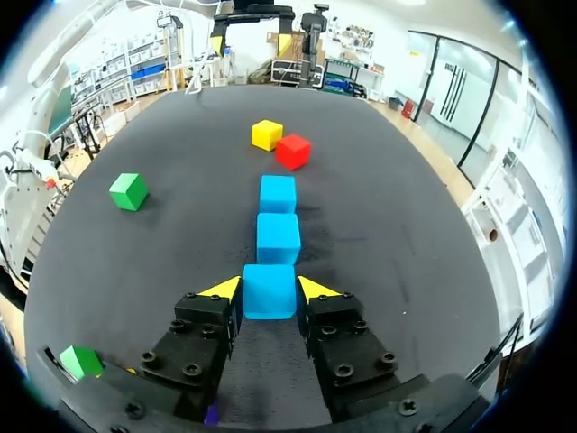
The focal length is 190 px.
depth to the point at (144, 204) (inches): 6.9
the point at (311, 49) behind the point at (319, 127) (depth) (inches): 51.8
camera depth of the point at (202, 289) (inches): 5.0
